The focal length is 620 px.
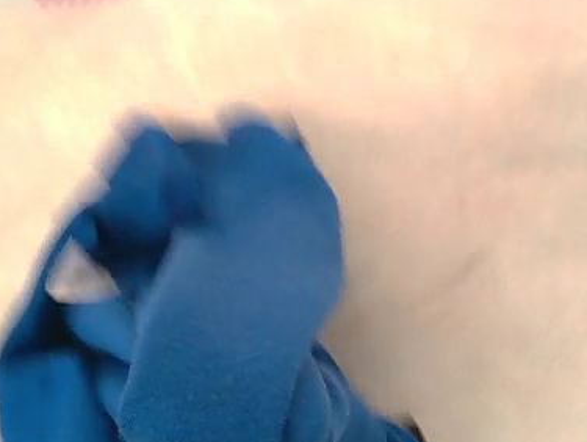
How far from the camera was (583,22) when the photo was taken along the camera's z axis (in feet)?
1.29

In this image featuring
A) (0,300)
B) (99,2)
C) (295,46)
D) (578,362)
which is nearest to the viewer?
(578,362)

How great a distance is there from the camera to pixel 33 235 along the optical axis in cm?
39.0

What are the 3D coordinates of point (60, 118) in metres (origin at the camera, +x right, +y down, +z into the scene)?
(-0.165, -0.072, 0.431)

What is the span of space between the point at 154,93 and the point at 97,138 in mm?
50

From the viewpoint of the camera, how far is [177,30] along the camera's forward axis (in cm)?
45.0

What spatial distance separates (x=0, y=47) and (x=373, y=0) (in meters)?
0.29

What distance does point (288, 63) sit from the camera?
1.372 feet

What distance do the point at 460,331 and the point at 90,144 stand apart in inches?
10.54

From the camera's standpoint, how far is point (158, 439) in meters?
0.07

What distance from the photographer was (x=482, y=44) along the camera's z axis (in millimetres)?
399

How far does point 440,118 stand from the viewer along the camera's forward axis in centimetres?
37.9

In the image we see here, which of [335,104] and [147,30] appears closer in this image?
[335,104]

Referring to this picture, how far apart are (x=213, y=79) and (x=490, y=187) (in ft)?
0.64

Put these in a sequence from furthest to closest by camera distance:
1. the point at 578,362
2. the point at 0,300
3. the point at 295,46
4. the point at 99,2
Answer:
the point at 99,2 → the point at 295,46 → the point at 0,300 → the point at 578,362

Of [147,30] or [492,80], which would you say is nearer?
[492,80]

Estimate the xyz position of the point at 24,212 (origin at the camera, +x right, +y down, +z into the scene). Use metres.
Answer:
(-0.178, -0.006, 0.400)

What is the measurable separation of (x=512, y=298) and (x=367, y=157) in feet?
0.39

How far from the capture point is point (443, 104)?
0.38 metres

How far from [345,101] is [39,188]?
8.26 inches

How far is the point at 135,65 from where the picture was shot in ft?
1.45

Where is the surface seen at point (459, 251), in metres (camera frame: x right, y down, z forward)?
(0.090, 0.017, 0.339)

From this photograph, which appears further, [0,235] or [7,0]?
[7,0]
